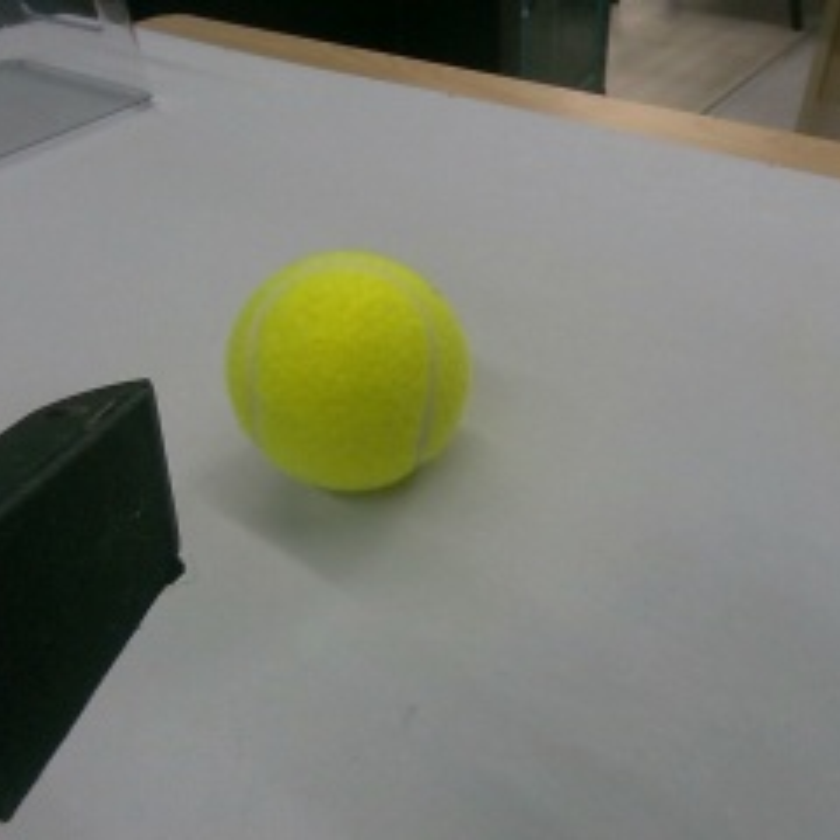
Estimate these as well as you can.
Operator: How broad is the tennis ball at pixel x=348, y=351?
Robot: 6 cm, roughly.
